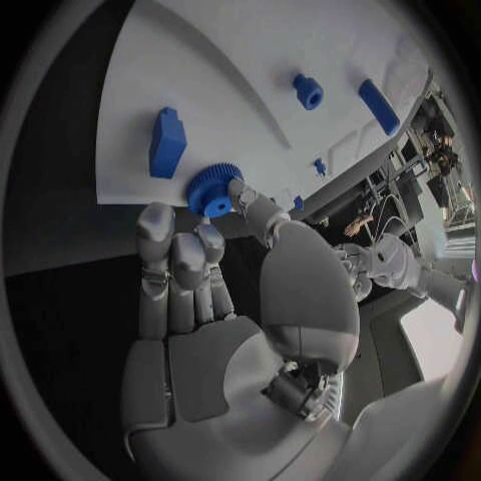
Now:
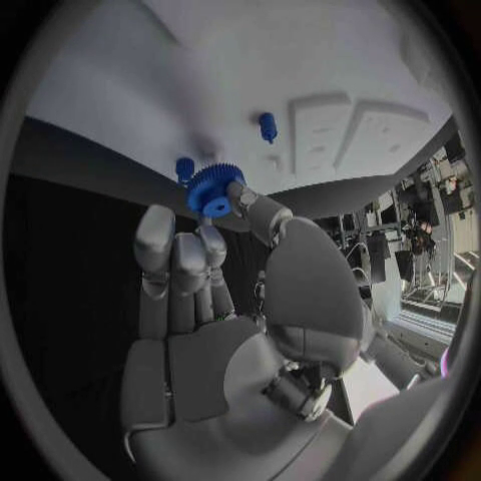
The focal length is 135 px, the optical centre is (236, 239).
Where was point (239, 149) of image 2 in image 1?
[301, 180]
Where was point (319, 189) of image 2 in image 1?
[345, 172]
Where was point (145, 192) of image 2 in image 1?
[229, 230]
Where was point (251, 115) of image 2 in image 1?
[310, 163]
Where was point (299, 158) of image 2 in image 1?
[333, 168]
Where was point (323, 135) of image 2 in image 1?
[346, 152]
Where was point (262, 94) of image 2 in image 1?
[317, 153]
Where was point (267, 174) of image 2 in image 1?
[313, 184]
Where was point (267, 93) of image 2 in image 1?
[319, 151]
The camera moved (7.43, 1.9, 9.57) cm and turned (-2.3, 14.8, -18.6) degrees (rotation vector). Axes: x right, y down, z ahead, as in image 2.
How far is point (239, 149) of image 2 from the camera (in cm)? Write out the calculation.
Same point in image 1: (301, 180)
Lens distortion: too large to triangulate
Depth by eye ≈ 13.7 cm
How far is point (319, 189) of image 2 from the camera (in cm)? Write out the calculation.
Same point in image 1: (345, 172)
Lens distortion: too large to triangulate
Depth by eye ≈ 26.2 cm
